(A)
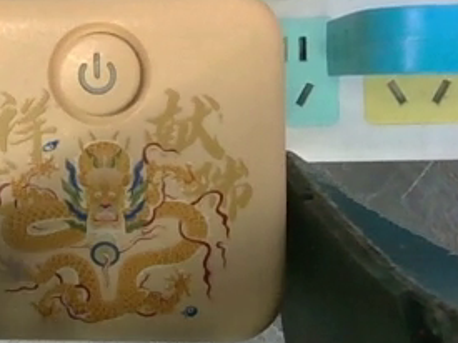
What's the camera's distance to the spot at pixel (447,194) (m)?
0.27
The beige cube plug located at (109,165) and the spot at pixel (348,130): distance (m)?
0.13
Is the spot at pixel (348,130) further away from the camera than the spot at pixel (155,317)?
yes
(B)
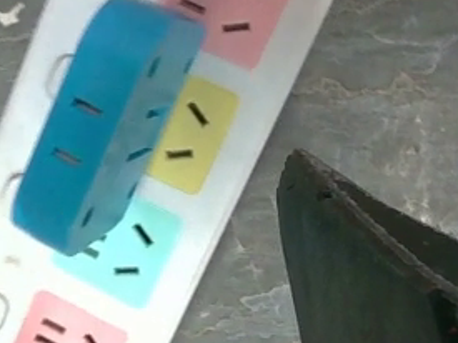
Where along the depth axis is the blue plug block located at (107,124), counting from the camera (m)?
0.16
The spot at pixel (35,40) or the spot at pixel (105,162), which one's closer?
spot at pixel (105,162)
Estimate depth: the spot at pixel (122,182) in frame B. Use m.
0.19
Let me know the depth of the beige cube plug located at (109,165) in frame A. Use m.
0.11
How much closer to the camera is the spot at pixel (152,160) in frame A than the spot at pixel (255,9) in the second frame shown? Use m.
0.10
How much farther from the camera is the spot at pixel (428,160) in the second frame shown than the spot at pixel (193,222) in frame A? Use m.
0.13
